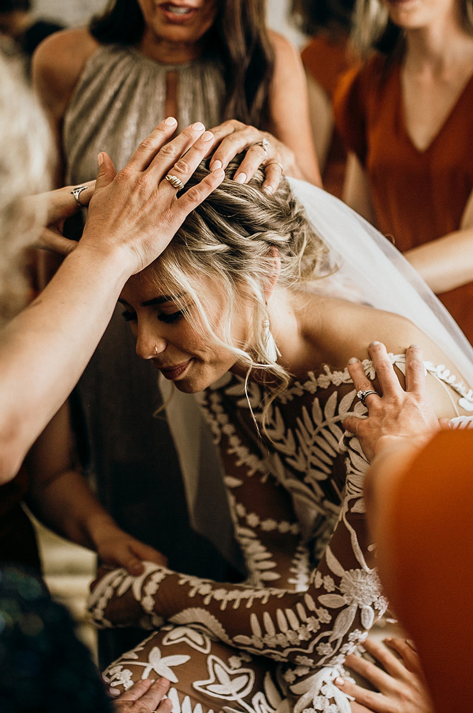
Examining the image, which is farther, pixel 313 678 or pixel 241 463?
pixel 241 463

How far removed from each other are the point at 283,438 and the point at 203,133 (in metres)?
0.45

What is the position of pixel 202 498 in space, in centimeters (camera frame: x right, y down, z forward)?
(-6, 24, 119)

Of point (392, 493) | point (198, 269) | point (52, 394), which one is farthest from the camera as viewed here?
point (198, 269)

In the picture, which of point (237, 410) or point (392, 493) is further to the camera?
point (237, 410)

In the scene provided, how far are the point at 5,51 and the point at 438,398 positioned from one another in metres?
1.04

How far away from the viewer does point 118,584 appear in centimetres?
105

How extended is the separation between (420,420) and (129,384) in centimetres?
45

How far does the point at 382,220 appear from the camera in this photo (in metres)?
1.50

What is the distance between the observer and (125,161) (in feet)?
3.84

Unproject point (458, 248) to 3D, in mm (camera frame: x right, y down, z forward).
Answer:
(413, -200, 1301)

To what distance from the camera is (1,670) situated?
1.82 ft

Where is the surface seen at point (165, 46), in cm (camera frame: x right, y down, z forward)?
(-12, -54, 126)

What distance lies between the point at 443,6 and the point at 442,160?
29 cm

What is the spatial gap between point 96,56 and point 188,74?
0.18 m

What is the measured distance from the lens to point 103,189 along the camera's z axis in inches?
31.5

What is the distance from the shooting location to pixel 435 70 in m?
1.43

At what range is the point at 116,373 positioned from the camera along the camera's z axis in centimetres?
100

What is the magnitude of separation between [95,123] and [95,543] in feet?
2.32

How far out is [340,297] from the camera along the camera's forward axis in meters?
1.00

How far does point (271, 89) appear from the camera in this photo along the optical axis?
125 cm

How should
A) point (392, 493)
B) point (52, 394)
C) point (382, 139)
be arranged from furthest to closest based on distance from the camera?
point (382, 139) → point (52, 394) → point (392, 493)

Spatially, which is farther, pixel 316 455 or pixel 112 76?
pixel 112 76
